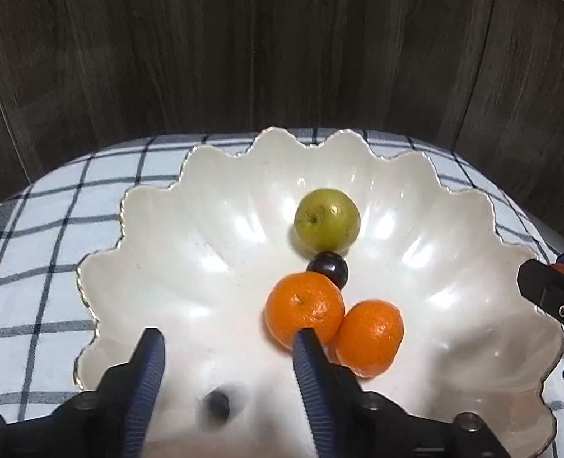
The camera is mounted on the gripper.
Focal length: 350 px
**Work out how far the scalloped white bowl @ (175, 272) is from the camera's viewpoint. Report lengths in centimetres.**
Approx. 21.8cm

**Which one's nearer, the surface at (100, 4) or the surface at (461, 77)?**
The surface at (100, 4)

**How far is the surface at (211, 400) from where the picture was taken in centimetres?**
Approx. 17.1cm

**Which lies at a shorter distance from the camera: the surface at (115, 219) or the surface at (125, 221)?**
The surface at (125, 221)

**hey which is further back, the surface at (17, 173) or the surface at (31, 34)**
The surface at (17, 173)

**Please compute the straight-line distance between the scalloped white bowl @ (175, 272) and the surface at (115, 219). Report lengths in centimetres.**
Approx. 9.9cm

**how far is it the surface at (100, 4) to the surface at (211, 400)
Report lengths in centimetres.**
Approx. 43.8cm

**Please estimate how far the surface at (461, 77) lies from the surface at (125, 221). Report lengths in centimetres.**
Approx. 45.4cm

